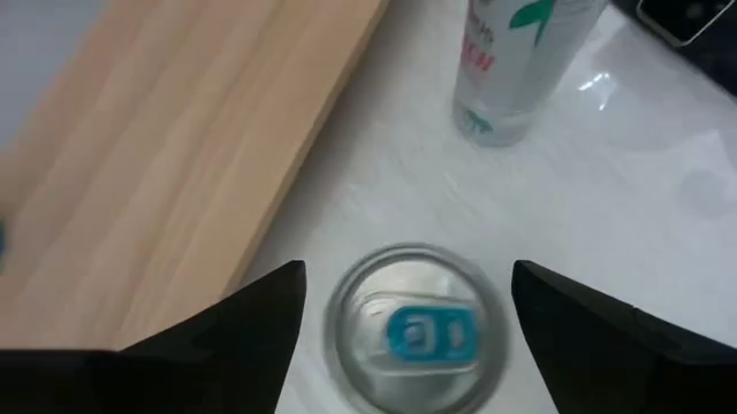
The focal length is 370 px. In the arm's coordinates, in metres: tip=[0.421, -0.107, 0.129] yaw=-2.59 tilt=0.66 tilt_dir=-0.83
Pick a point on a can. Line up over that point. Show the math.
Can: pixel (412, 346)
Where the gripper would land: (418, 302)
Gap right in the picture: about -0.005 m
Gap up in the picture: about -0.027 m
Picture right, in the arm's axes = (cos(yaw), sin(yaw)) = (cos(-2.59), sin(-2.59)) = (-0.852, -0.524)
Picture up, in the arm's axes = (-sin(yaw), cos(yaw)) = (0.524, -0.852)
Move = gap right * picture right + gap up * picture up = -0.005 * (-0.852, -0.524) + (-0.027) * (0.524, -0.852) = (-0.010, 0.026) m
Goal = tip + move = (0.421, -0.107) + (-0.010, 0.026) = (0.411, -0.081) m
Length of the move = sqrt((-0.010)^2 + 0.026^2) = 0.028 m
Lined up before the move (within 0.02 m)? 0.028 >= 0.02, so no
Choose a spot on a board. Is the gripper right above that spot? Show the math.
Board: pixel (154, 155)
Where the gripper would land: (418, 302)
Gap right in the picture: about -0.160 m
Gap up in the picture: about 0.087 m
Picture right, in the arm's axes = (cos(yaw), sin(yaw)) = (cos(-2.59), sin(-2.59)) = (-0.852, -0.524)
Picture up, in the arm's axes = (-sin(yaw), cos(yaw)) = (0.524, -0.852)
Move = gap right * picture right + gap up * picture up = -0.160 * (-0.852, -0.524) + 0.087 * (0.524, -0.852) = (0.182, 0.010) m
Goal = tip + move = (0.421, -0.107) + (0.182, 0.010) = (0.603, -0.097) m
Length of the move = sqrt(0.182^2 + 0.010^2) = 0.182 m
Lined up (within 0.02 m)? 0.182 >= 0.02, so no
